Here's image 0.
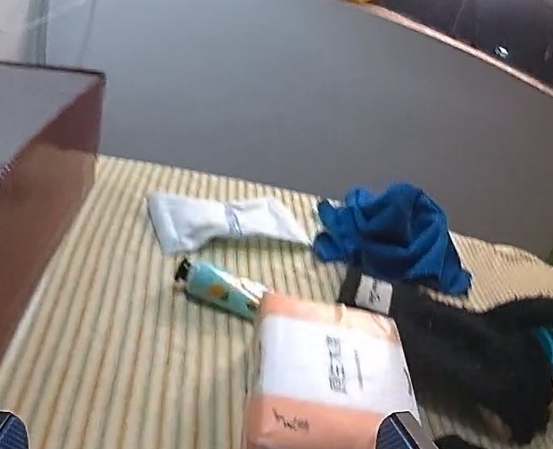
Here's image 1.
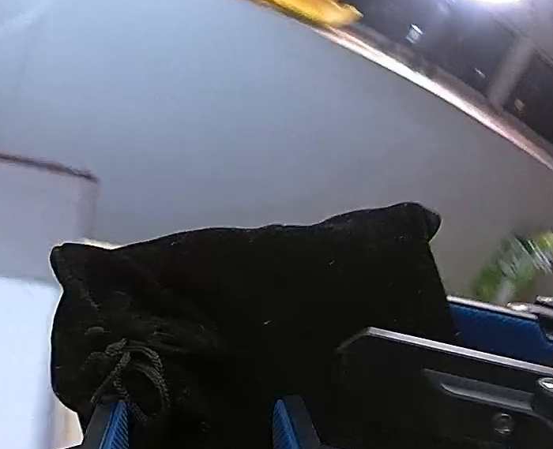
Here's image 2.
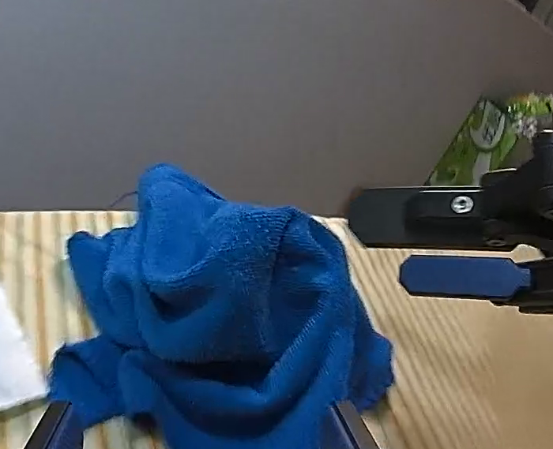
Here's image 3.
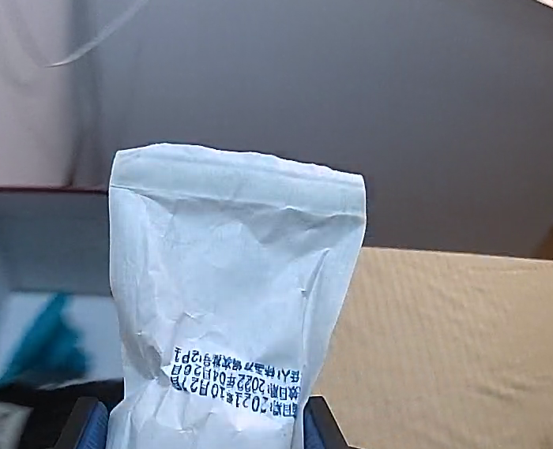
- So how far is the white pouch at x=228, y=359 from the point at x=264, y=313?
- The distance is about 1.7 centimeters.
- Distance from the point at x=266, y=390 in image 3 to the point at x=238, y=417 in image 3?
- Just about 1.0 centimeters.
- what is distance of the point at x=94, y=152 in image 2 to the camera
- Maybe 61.0 centimeters.
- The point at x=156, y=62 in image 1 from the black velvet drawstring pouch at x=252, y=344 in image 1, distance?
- I'd say 61.8 centimeters.
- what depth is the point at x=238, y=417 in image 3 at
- 11.1 centimeters.
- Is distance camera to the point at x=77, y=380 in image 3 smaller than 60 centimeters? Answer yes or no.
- yes
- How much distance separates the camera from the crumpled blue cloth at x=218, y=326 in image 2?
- Roughly 15.7 centimeters.
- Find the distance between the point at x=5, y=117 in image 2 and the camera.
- The camera is 51.7 centimeters from the point at x=5, y=117 in image 2.
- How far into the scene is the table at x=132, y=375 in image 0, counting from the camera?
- Its depth is about 24.4 centimeters.
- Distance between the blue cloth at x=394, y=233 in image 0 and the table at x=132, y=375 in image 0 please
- 24.2 centimeters
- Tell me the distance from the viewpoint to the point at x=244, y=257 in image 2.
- About 16.0 centimeters from the camera.
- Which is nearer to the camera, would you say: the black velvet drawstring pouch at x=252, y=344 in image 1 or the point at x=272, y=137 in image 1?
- The black velvet drawstring pouch at x=252, y=344 in image 1, by the look of it.
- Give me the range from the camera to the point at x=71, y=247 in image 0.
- Approximately 32.3 centimeters.
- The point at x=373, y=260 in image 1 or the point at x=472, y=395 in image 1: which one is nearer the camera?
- The point at x=472, y=395 in image 1 is nearer.
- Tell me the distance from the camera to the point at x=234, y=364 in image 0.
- 27.3 centimeters.
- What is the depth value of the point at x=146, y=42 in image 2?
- The depth is 53.5 centimeters.
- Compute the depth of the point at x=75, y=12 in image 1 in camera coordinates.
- Approximately 58.0 centimeters.
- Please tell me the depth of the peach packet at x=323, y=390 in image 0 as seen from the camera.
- It's roughly 21.2 centimeters from the lens.
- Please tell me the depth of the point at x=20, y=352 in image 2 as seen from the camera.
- Maybe 16.0 centimeters.
